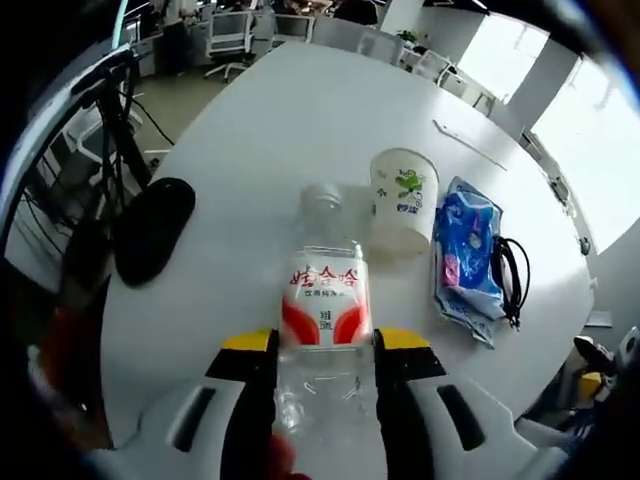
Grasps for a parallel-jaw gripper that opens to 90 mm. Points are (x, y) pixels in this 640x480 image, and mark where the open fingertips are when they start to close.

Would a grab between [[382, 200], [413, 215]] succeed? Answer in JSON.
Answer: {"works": false, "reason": "too_narrow"}

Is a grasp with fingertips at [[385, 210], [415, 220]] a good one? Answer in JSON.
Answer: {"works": false, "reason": "too_narrow"}

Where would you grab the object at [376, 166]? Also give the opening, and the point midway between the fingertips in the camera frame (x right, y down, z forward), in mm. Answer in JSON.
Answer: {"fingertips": [[357, 189], [438, 218]], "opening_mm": 83, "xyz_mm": [65, -30, 172]}

